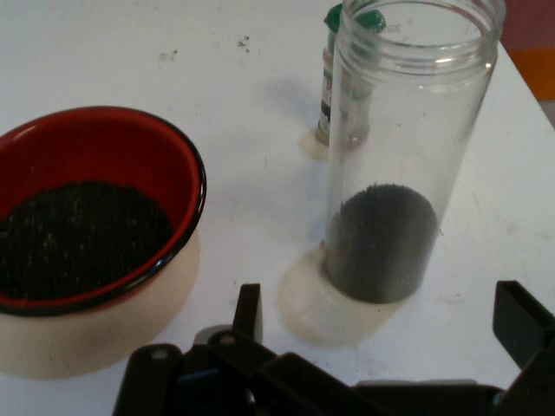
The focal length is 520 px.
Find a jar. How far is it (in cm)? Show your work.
Pixel: (395, 165)
Endpoints: (329, 132), (463, 156)
Apparent span = sqrt((463 - 329)**2 + (156 - 132)**2) = 136 px
Physical span ~ 6.0 cm
Depth = focal length * physical span / apparent span = 520 * 6.0 / 136 = 22.9 cm
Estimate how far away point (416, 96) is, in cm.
20.0
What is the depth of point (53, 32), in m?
0.526
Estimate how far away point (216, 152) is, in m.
0.412
